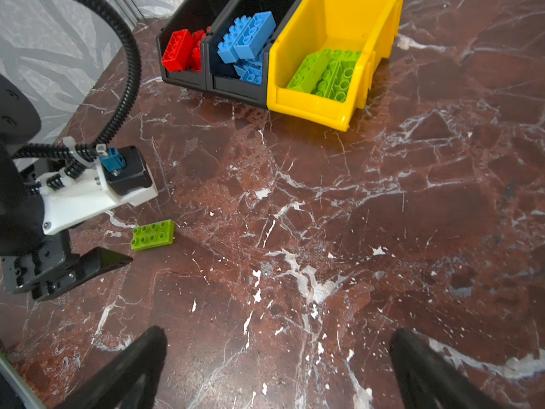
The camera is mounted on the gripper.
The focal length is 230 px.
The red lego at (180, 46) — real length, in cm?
I make the red lego at (180, 46) about 7.4 cm.
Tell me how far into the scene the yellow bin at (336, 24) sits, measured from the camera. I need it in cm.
Looks like 33.3 cm.
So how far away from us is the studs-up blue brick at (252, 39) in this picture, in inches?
Approximately 12.7 in.
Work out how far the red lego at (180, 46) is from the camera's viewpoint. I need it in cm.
That's 38.4 cm.
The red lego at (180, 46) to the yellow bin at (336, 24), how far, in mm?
About 254 mm, straight-line.
